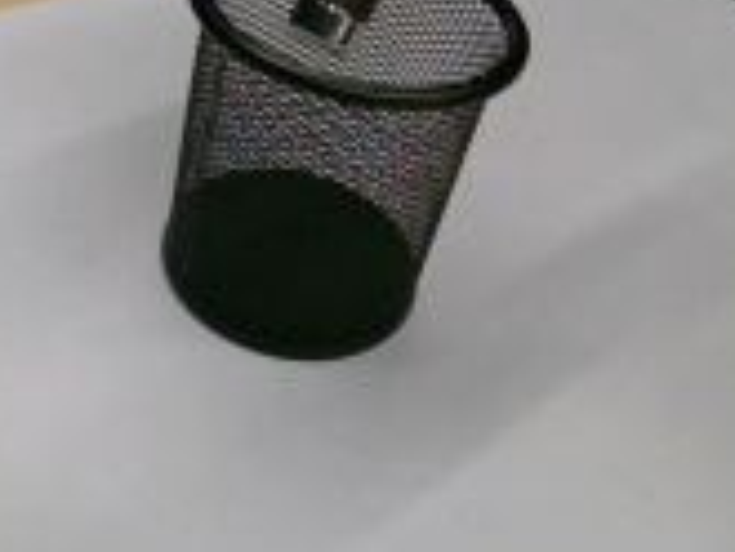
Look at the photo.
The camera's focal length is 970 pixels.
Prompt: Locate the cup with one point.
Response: (x=336, y=158)

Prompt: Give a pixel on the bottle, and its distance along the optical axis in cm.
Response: I can't find the bottle in this picture.

